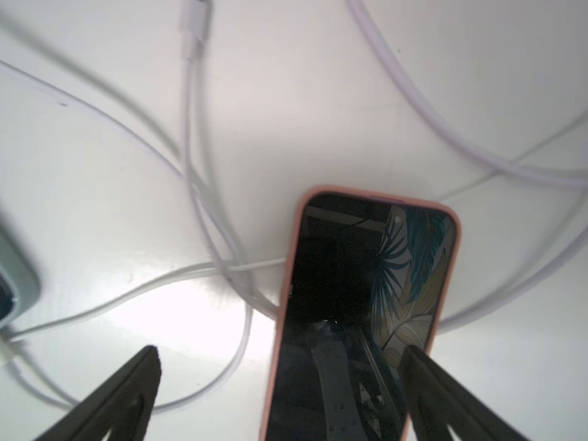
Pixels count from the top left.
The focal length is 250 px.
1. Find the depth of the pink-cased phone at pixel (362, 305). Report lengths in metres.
That's 0.118 m.
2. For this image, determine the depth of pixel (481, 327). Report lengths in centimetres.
That's 13.9 cm.
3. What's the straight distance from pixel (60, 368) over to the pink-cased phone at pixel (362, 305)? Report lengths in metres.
It's about 0.165 m.
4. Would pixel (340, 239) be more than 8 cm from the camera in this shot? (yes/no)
Yes
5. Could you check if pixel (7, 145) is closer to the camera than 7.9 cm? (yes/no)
No
